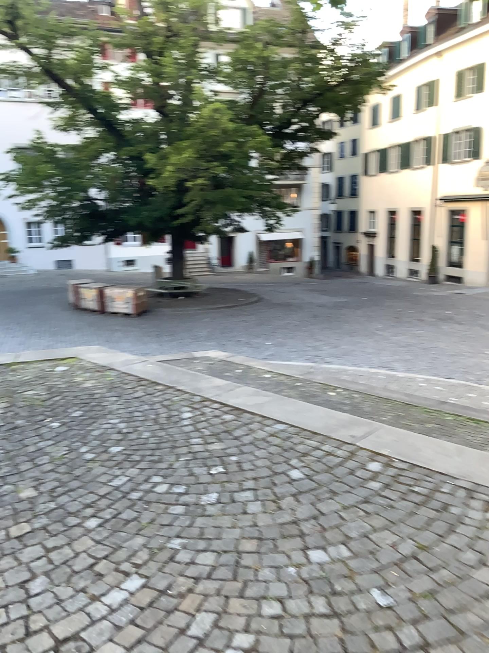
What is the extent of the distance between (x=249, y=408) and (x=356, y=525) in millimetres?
1357

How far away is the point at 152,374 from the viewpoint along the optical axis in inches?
167

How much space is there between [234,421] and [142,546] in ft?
4.19

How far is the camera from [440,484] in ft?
8.21

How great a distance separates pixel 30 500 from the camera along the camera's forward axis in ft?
8.21

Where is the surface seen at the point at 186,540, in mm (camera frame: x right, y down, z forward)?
(-228, 876, 2143)

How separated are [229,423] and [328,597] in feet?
5.13

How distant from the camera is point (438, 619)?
1.66 metres

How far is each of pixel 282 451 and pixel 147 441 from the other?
2.55 feet

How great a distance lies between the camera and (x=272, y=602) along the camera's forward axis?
178 centimetres

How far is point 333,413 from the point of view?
3373 mm

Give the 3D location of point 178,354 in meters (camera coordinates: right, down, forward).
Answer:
(-0.59, 0.32, 4.89)

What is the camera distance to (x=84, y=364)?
4629 mm

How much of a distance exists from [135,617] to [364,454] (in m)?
1.49

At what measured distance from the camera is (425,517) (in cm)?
224

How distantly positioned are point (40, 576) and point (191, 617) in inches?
24.5

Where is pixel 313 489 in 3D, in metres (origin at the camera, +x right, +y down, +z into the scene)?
(0.32, 0.79, 2.50)

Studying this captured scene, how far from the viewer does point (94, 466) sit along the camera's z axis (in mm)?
2795
